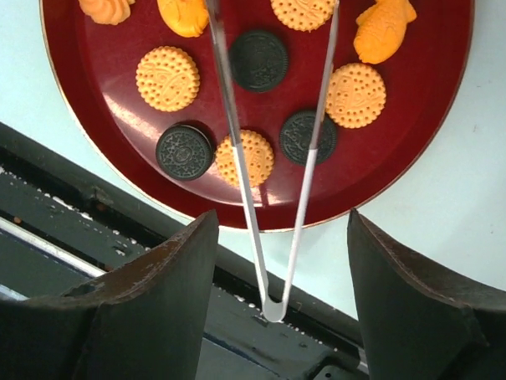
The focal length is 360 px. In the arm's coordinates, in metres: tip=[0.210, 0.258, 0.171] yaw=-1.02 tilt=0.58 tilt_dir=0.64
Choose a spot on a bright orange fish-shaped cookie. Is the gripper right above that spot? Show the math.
Bright orange fish-shaped cookie: pixel (382, 22)
Spot straight below the gripper: (293, 145)
Error right in the picture ≈ 0.062 m
Error up in the picture ≈ 0.090 m
Picture right, in the arm's axes = (cos(yaw), sin(yaw)) = (cos(-1.02), sin(-1.02)) = (0.523, -0.852)
Picture up, in the arm's axes = (-sin(yaw), cos(yaw)) = (0.852, 0.523)
Move = error right * picture right + error up * picture up = 0.062 * (0.523, -0.852) + 0.090 * (0.852, 0.523) = (0.109, -0.006) m
Target = tip + move = (0.210, 0.258) + (0.109, -0.006) = (0.319, 0.252) m
Length of the move = sqrt(0.109^2 + (-0.006)^2) = 0.109 m
Lined up (within 0.02 m)? 0.109 >= 0.02, so no
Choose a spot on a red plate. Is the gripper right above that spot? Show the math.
Red plate: pixel (96, 51)
Spot straight below the gripper: (293, 145)
Error right in the picture ≈ -0.154 m
Error up in the picture ≈ 0.071 m
Picture right, in the arm's axes = (cos(yaw), sin(yaw)) = (cos(-1.02), sin(-1.02)) = (0.523, -0.852)
Picture up, in the arm's axes = (-sin(yaw), cos(yaw)) = (0.852, 0.523)
Move = error right * picture right + error up * picture up = -0.154 * (0.523, -0.852) + 0.071 * (0.852, 0.523) = (-0.020, 0.168) m
Target = tip + move = (0.210, 0.258) + (-0.020, 0.168) = (0.190, 0.426) m
Length of the move = sqrt((-0.020)^2 + 0.168^2) = 0.169 m
Lined up (within 0.02 m)? 0.169 >= 0.02, so no
